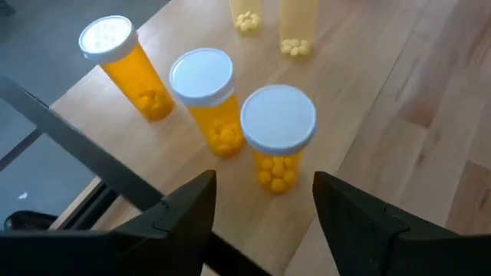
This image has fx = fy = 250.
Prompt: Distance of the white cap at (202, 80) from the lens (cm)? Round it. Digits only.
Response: 10

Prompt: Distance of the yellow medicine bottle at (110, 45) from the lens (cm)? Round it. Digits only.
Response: 11

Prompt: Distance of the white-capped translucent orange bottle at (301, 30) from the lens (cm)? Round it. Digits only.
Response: 16

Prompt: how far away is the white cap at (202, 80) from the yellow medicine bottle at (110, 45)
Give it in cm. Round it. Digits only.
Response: 5

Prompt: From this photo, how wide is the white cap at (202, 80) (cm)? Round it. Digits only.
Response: 3

